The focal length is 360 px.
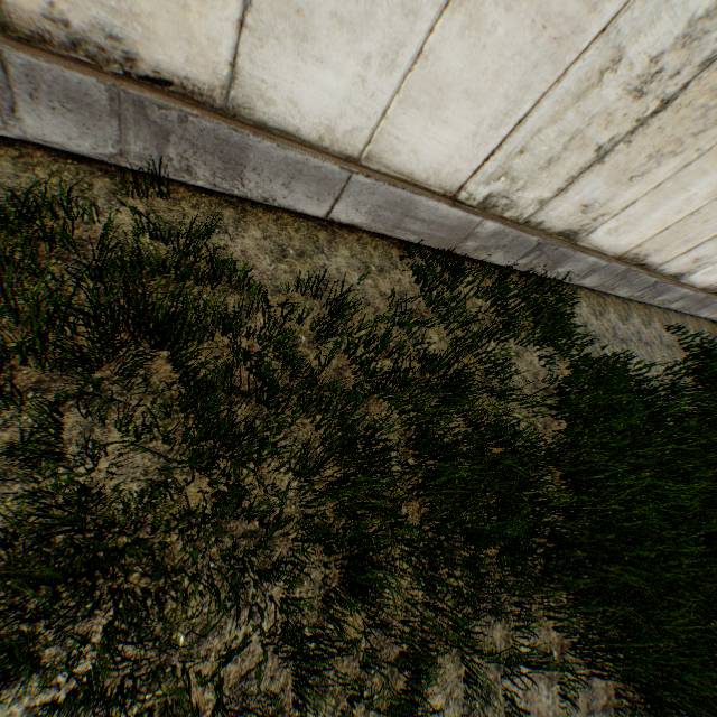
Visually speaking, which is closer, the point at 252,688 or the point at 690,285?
the point at 252,688

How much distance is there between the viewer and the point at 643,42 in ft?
9.25

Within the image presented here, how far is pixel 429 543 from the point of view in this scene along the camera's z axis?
9.61 ft

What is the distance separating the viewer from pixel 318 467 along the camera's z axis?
2.57 meters

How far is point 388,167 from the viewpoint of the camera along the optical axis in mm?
3459

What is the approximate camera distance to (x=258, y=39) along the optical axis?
2.36 metres

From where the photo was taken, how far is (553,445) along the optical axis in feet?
14.6

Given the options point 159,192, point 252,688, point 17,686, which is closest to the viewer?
point 17,686

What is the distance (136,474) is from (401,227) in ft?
11.6

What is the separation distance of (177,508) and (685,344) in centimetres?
1084

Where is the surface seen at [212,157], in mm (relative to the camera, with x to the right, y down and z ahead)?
(-1226, -1686, 3006)

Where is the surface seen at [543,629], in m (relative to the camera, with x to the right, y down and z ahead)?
(1.68, 2.46, 3.26)

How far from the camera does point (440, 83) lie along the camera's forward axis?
9.29 ft

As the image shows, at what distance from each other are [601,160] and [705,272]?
523cm

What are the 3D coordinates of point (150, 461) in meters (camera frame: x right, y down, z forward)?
(-1.35, 0.67, 2.33)

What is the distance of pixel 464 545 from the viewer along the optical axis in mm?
3111

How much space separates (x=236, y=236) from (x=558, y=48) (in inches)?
119

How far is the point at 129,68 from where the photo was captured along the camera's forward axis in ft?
7.82

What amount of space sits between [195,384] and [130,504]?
0.77m

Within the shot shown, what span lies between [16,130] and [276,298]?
7.01ft

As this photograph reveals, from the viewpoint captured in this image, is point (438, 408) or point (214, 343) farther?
point (438, 408)

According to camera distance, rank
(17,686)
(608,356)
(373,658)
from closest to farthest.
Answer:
(17,686) → (373,658) → (608,356)

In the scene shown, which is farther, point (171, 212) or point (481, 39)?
point (171, 212)
